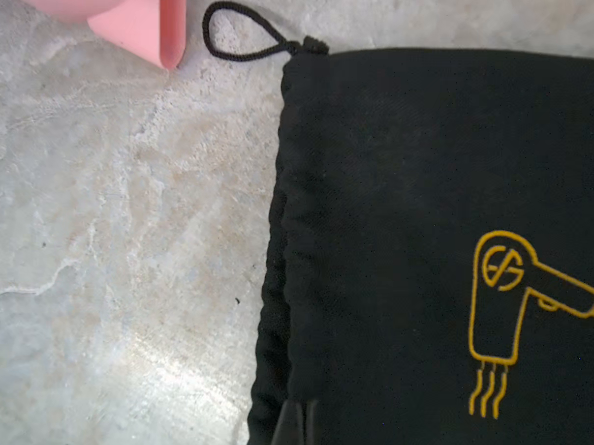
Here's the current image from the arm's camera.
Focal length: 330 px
Range to the spot at pixel column 480, row 235?
[a] 14 cm
[b] 23 cm
[a]
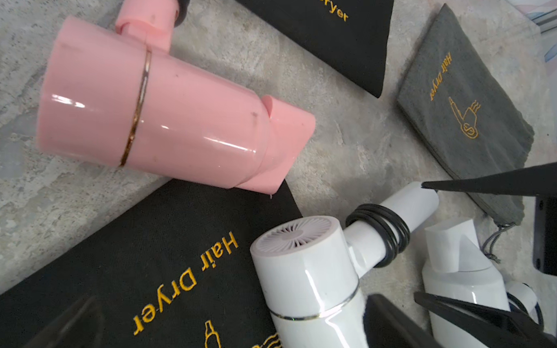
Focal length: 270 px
Range to the spot at pixel column 140, row 7?
[a] 14 cm
[b] 9 cm
[a]
